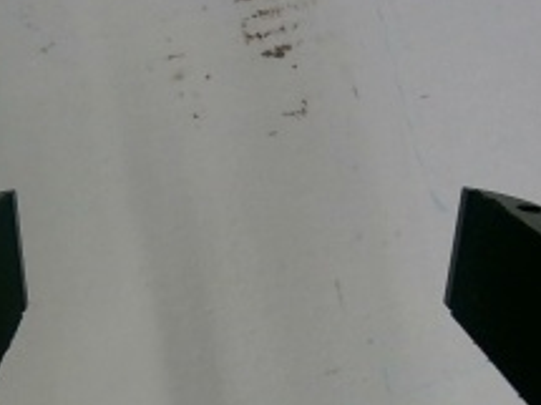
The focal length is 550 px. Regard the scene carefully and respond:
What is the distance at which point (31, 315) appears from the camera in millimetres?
248

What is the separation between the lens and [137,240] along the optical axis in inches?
10.39

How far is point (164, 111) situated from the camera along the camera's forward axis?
27.1cm

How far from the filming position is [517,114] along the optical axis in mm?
327

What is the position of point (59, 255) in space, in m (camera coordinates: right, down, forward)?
(-0.102, 0.026, 0.253)

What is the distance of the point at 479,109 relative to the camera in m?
0.320

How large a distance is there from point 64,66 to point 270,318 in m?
0.164

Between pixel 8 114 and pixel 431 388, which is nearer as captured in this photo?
pixel 8 114

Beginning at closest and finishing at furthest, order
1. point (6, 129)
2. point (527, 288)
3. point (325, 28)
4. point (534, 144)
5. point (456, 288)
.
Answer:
point (527, 288) → point (456, 288) → point (6, 129) → point (325, 28) → point (534, 144)

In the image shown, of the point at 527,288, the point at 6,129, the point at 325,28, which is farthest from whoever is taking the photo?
the point at 325,28

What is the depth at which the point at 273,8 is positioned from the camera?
11.45 inches

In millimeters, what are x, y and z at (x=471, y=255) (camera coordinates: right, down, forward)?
(35, 9, 104)

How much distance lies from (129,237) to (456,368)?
18.3 cm

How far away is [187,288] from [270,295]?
4.2 cm

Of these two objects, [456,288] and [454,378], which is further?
[454,378]

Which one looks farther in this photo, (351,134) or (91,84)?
(351,134)

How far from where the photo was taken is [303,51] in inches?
11.57

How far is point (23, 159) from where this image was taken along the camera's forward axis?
0.822 ft

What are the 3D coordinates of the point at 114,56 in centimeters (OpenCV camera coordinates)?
(-7.9, -7.4, 26.6)

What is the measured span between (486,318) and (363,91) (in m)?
0.217

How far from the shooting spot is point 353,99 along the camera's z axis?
0.300 meters

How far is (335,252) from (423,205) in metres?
0.055

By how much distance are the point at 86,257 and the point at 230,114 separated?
4.03 inches
